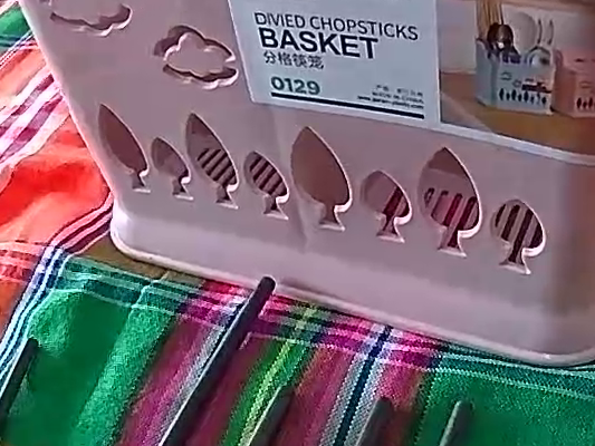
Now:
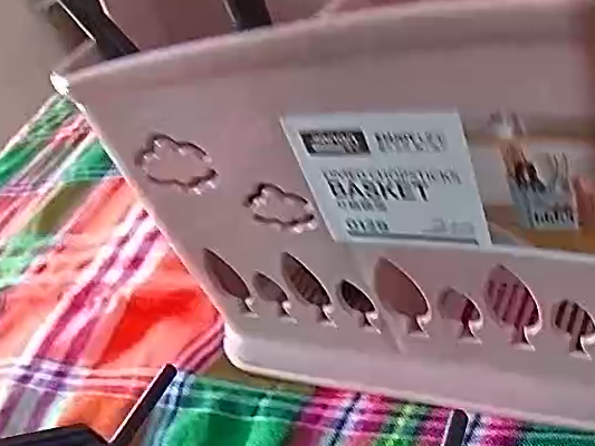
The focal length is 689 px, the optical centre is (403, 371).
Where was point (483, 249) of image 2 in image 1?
[429, 126]
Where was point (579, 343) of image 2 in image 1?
[519, 255]
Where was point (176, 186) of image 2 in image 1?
[81, 27]
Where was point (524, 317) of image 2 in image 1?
[457, 216]
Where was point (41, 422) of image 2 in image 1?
out of view
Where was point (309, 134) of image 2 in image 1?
out of view
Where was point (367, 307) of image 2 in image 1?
[278, 188]
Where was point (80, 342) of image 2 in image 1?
out of view
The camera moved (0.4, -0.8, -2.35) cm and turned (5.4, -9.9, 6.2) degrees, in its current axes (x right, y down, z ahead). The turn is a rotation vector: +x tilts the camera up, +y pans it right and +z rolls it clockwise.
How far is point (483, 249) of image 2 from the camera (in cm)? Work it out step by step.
Match in image 1: (429, 126)
Lens distortion: too large to triangulate
Estimated depth ~ 14.1 cm
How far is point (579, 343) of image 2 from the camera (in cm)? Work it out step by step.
Match in image 1: (519, 255)
Lens distortion: small
Without the rotation = (519, 255) rotated by (-5.4, 9.9, -6.2) degrees = (634, 299)
Shift in x = 634 - 579 = 55 px
Pixels from centre = 634 - 403 = 231 px
Depth = (focal length * move right - pixels from centre * move ahead) / shift = (689 * 0.4 - 231 * (-2.35)) / 55 = (275.6 - (-542.85)) / 55 = 818.45 / 55 = 14.9 cm
